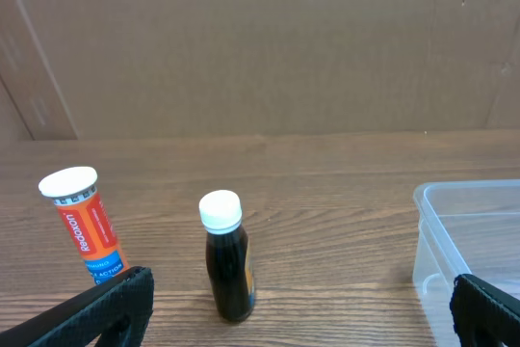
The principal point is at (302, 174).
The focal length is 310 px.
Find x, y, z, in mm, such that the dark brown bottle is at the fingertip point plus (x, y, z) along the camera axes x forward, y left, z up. (134, 53, -25)
